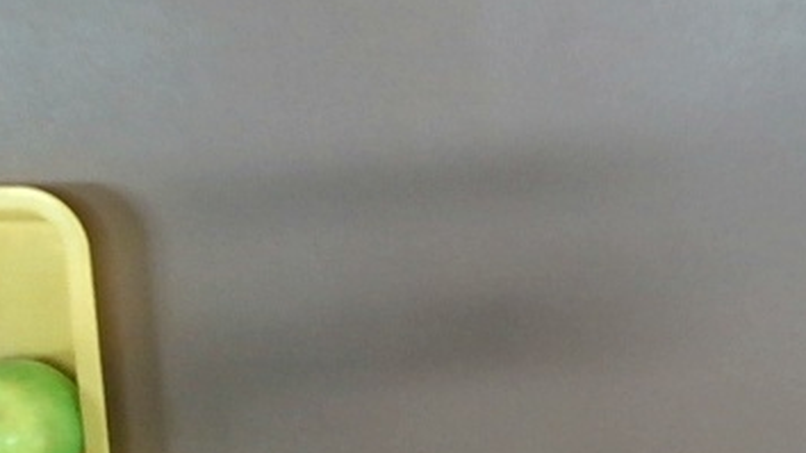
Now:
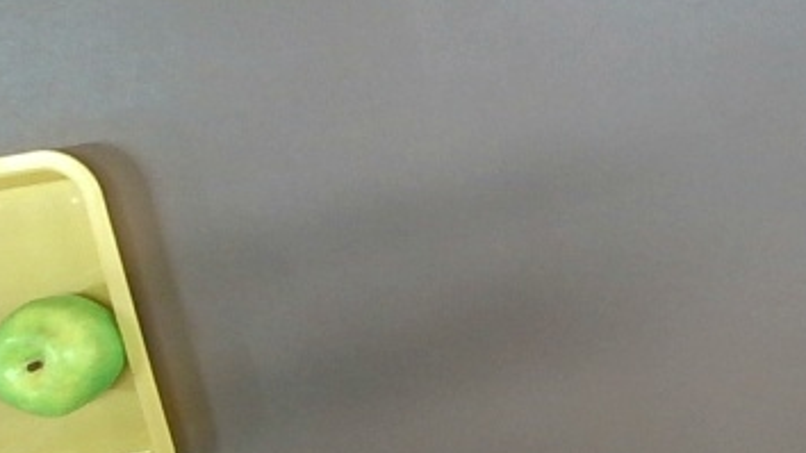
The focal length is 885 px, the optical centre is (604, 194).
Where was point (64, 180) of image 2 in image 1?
[46, 224]
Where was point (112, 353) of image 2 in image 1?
[66, 444]
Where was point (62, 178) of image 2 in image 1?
[43, 222]
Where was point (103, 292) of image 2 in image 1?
[69, 360]
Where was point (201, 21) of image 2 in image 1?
[238, 57]
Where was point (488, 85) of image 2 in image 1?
[570, 183]
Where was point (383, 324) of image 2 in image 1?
[398, 447]
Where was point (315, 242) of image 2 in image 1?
[332, 338]
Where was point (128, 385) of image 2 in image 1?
out of view
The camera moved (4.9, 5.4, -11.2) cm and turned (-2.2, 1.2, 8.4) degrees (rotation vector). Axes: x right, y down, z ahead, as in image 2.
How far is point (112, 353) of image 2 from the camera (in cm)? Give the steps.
Same point in image 1: (66, 444)
Lens distortion: small
Corrected for the turn = (66, 444) rotated by (2.2, -1.2, -8.4) degrees = (87, 488)
Shift in y = 488 − 353 = 135 px
Pixels from centre = 488 − 194 = 294 px
Depth = (focal length × move down − pixels from centre × move ahead) / shift = (885 × 5.4 − 294 × (-11.2)) / 135 = (4779 − (-3292.8)) / 135 = 8071.8 / 135 = 59.8 cm
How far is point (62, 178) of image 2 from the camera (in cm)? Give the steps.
Same point in image 1: (43, 222)
Lens distortion: small
Corrected for the turn = (43, 222) rotated by (2.2, -1.2, -8.4) degrees = (26, 272)
Shift in y = 272 − 178 = 94 px
Pixels from centre = 272 − 194 = 78 px
Depth = (focal length × move down − pixels from centre × move ahead) / shift = (885 × 5.4 − 78 × (-11.2)) / 94 = (4779 − (-873.6)) / 94 = 5652.6 / 94 = 60.1 cm
